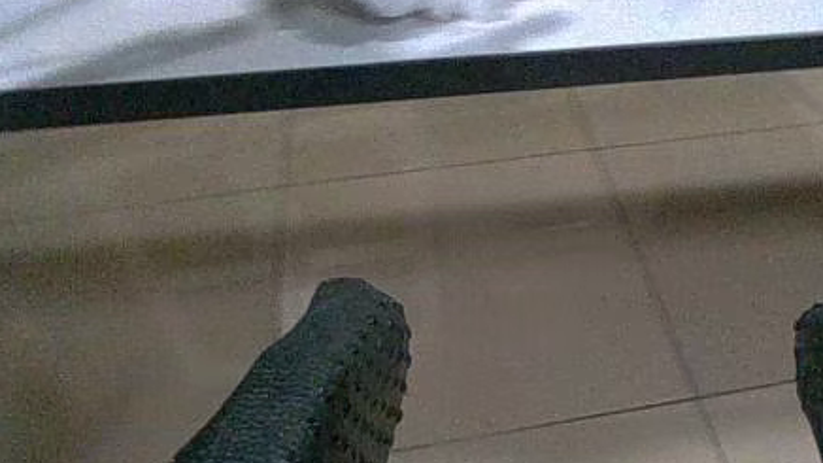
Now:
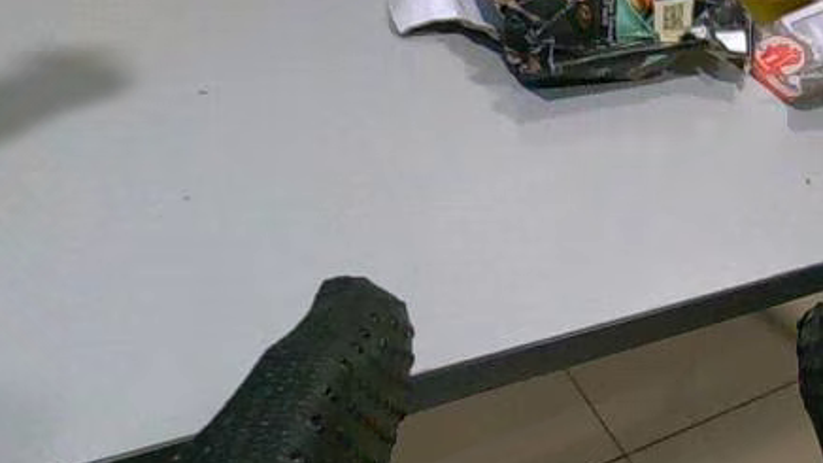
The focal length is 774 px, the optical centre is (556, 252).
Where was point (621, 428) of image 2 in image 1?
[715, 370]
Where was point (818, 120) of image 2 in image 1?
out of view
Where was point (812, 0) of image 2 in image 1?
out of view
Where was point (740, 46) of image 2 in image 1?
out of view
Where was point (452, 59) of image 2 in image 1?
out of view
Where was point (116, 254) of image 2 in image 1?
out of view
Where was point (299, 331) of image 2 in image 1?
on the gripper
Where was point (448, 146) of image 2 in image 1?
out of view
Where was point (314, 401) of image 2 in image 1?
on the gripper
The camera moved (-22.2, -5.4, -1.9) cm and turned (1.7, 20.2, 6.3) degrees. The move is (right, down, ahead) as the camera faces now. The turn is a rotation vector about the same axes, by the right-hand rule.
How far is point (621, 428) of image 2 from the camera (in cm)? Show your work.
In image 1: (715, 370)
Lens distortion: small
With the camera's turn undone = (715, 370) rotated by (-1.7, -20.2, -6.3) degrees = (453, 389)
Parallax in x = 453 − 621 = -168 px
Pixels from centre = 453 − 556 = -103 px
Depth = (focal length × move right − pixels from centre × move ahead) / parallax = (774 × (-22.2) − (-103) × (-1.9)) / (-168) = (-17182.8 − 195.7) / (-168) = -17378.5 / (-168) = 103.4 cm
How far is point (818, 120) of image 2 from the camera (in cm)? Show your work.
In image 1: out of view, so can't triangulate
Depth ≈ 33.6 cm
